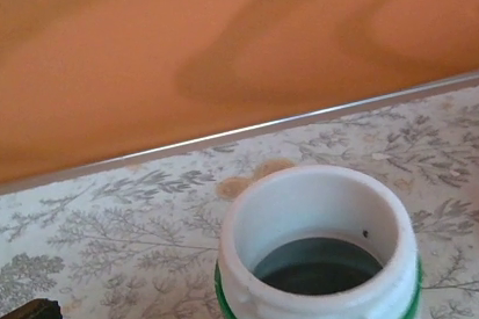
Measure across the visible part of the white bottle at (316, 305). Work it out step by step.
Real span ≈ 3.6 cm
Endpoints: (220, 305), (419, 305)
Span in the image = 419 - 220 = 199 px
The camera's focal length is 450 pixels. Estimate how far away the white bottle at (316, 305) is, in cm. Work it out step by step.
Depth = focal length * real span / span in the image = 450 * 3.6 / 199 = 8.1 cm
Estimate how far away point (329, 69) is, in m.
0.478
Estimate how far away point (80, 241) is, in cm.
35.7
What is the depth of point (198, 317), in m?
0.296
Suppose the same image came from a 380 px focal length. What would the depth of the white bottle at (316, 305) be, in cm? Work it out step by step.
Depth = focal length * real span / span in the image = 380 * 3.6 / 199 = 6.9 cm
